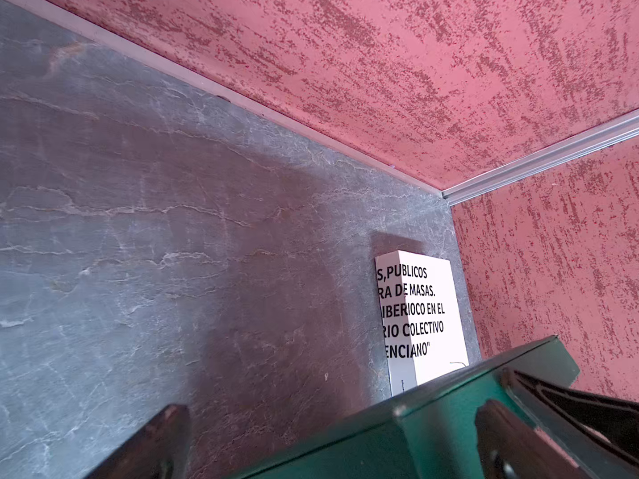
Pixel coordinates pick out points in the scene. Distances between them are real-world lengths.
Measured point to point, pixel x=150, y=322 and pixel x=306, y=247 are 17.4 cm apart.
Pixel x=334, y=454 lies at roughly 10.1 cm from the camera.
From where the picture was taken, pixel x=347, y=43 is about 32.2 cm away.
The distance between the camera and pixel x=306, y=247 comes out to 35.3 cm.
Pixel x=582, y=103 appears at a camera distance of 46.8 cm.
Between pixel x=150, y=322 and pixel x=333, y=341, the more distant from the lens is pixel x=333, y=341.
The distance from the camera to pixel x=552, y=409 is 12.3 cm.
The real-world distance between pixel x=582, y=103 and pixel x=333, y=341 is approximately 52.8 cm.
